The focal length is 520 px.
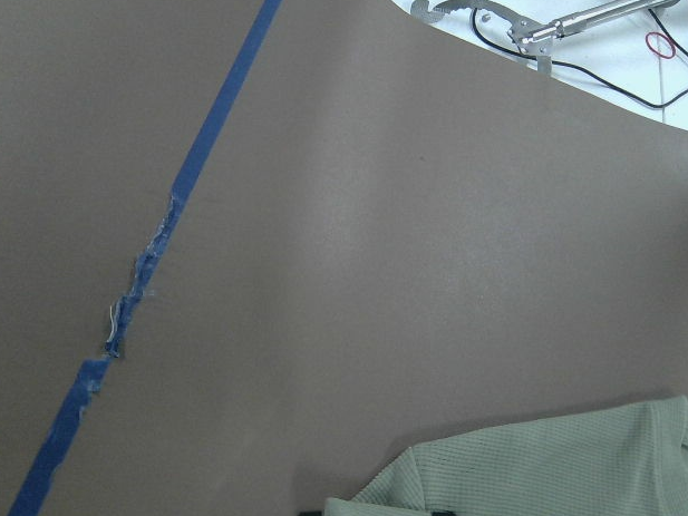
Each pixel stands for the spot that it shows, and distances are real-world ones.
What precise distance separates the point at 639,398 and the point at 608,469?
0.048 meters

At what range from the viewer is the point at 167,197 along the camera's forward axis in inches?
10.38

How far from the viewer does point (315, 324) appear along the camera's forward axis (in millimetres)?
257

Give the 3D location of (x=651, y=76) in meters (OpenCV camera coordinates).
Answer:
(0.357, -0.211, 0.602)

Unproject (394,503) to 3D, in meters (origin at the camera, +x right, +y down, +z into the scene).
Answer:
(0.022, 0.108, 0.228)

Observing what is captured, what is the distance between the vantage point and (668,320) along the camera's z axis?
31.9 centimetres

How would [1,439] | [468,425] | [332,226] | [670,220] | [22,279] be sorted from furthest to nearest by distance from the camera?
[670,220] > [332,226] > [468,425] > [22,279] > [1,439]

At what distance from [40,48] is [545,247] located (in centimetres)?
30.8

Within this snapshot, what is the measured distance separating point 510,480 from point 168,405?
16.5cm

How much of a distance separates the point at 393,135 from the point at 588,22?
39.2 centimetres

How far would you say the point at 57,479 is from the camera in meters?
0.202

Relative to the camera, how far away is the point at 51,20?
0.289m

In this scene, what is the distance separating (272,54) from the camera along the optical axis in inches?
12.67

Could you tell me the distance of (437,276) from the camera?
0.941 feet

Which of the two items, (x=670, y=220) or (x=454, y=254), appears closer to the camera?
(x=454, y=254)

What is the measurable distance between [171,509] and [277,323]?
0.297 feet

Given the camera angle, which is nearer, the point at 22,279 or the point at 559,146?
the point at 22,279

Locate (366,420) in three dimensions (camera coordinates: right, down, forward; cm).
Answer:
(1.0, 7.7, 24.4)

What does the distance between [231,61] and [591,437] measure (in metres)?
0.292

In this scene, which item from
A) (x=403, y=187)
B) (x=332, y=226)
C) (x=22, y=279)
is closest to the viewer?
(x=22, y=279)

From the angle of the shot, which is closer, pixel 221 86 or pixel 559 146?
pixel 221 86

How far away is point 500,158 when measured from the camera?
1.105 ft

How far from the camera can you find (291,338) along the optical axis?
0.251m
